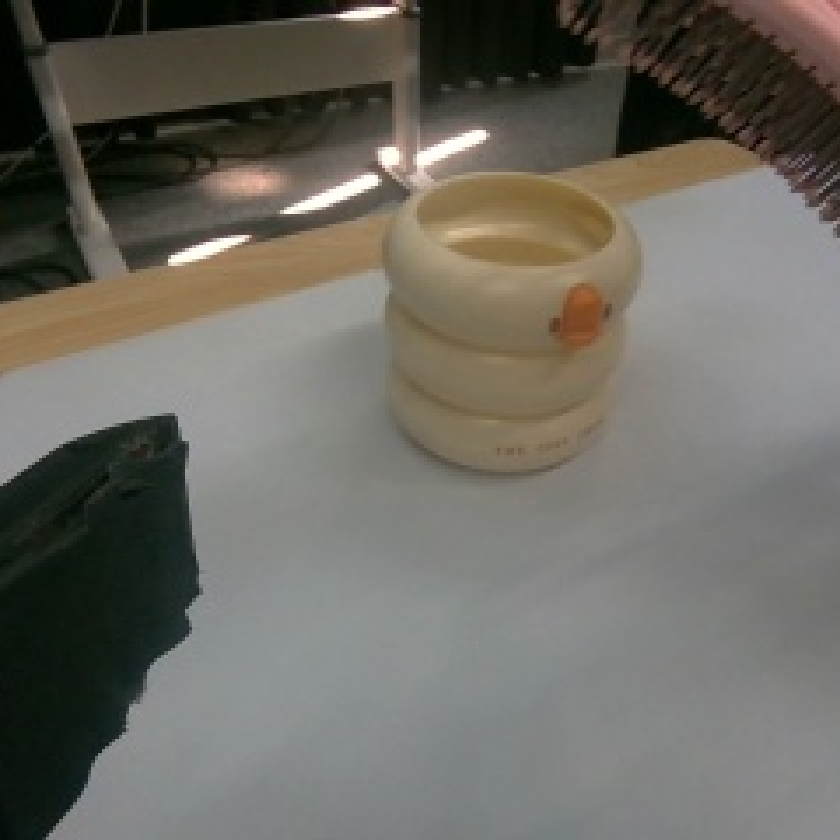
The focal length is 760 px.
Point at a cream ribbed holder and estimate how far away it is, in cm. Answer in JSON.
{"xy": [512, 316], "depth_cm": 26.9}
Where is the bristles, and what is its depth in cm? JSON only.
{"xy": [806, 145], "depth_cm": 16.1}
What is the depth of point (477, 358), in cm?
28.7
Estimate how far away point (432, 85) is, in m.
2.31
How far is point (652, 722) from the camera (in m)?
0.25
